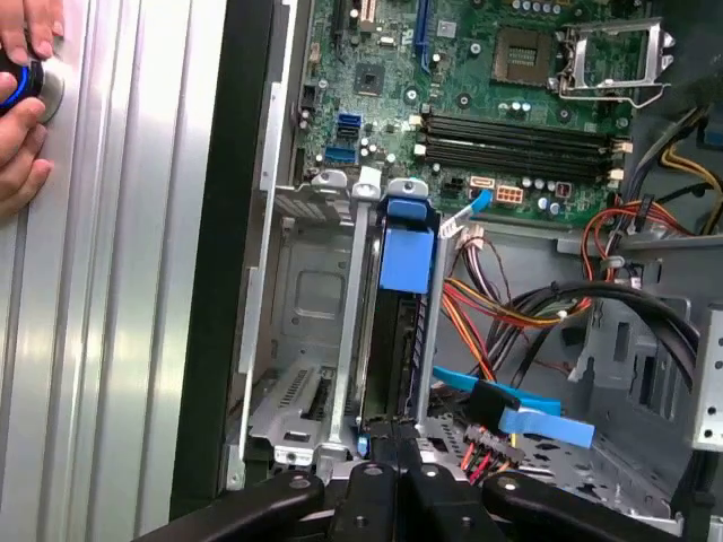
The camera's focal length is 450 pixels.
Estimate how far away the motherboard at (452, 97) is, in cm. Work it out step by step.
Real span ~ 24.4 cm
Endpoints: (304, 81), (630, 117)
Span in pixels = sqrt((630 - 304)**2 + (117 - 81)**2) = 328 px
Distance from the camera = focal length * real span / span in pixels = 450 * 24.4 / 328 = 33.5 cm
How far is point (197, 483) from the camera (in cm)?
18.2
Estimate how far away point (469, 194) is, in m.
0.326
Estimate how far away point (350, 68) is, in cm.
33.1
